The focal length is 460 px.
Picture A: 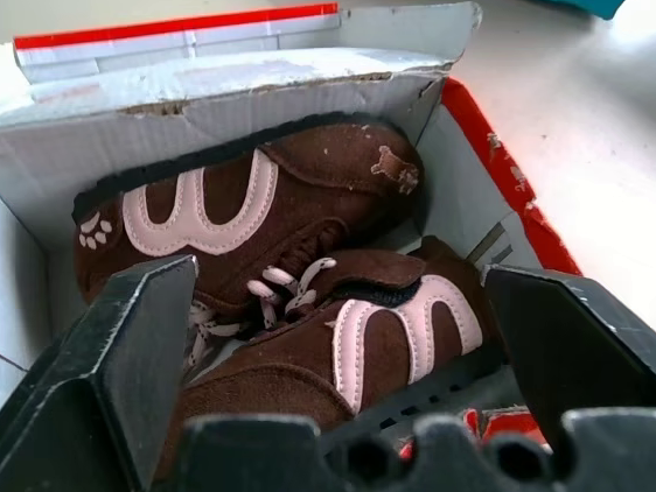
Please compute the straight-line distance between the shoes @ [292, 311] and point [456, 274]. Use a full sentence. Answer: distance from the shoes @ [292, 311] to point [456, 274] is roughly 6.9 cm
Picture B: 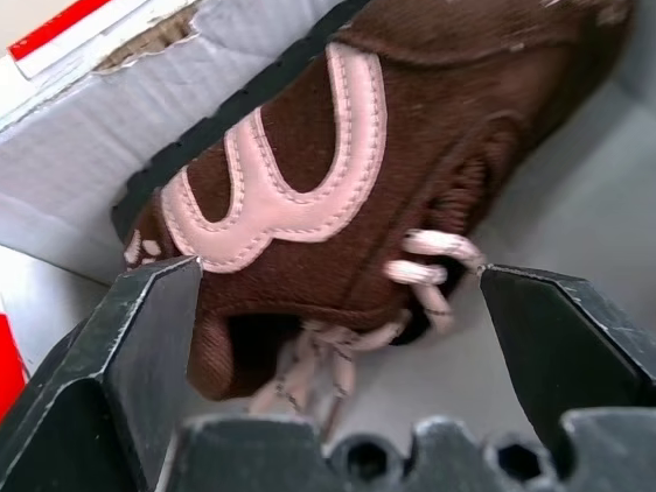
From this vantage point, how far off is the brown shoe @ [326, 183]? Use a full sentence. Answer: The range from the camera to the brown shoe @ [326, 183] is 12.1 cm.
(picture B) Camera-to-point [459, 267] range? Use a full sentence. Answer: Looking through the camera, point [459, 267] is about 12.7 cm away.
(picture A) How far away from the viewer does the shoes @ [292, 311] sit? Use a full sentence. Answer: In camera coordinates, the shoes @ [292, 311] has a depth of 18.2 cm.
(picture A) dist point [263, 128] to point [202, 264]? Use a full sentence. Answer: Measured point to point, point [263, 128] and point [202, 264] are 6.3 cm apart.
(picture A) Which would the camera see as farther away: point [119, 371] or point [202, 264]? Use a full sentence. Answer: From the camera's viewpoint, the farther of point [119, 371] and point [202, 264] is point [202, 264].
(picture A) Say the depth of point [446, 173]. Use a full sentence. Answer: Looking through the camera, point [446, 173] is about 21.5 cm away.
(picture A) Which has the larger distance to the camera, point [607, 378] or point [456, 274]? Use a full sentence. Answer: Between point [607, 378] and point [456, 274], the greater distance from the camera belongs to point [456, 274].
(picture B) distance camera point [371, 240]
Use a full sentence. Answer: Along the camera's viewing axis, point [371, 240] is 11.9 cm out.
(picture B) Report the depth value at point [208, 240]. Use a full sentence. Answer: The camera sees point [208, 240] at a depth of 12.8 cm.
